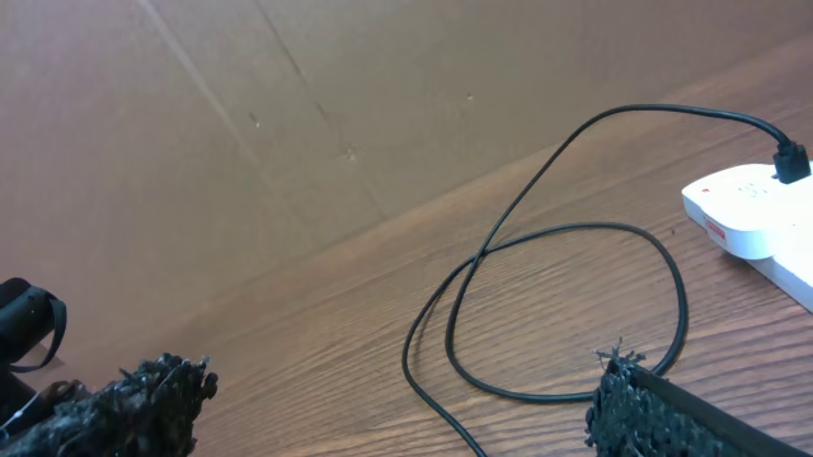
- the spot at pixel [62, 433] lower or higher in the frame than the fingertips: lower
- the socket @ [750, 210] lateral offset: 0.21 metres right
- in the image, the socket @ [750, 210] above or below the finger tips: above
